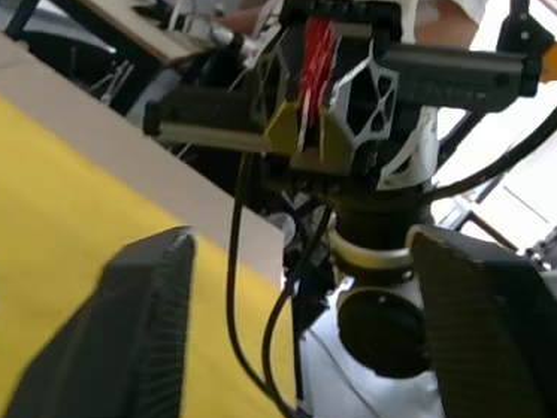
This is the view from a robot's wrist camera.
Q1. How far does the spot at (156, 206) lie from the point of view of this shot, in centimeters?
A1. 56.7cm

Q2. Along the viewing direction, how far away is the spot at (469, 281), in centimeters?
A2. 7.7cm

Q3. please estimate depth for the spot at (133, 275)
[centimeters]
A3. 7.4cm

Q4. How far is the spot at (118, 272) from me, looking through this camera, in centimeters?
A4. 7.5cm

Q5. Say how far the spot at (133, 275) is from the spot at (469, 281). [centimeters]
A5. 4.3cm

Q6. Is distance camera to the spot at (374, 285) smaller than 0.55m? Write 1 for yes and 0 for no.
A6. 1

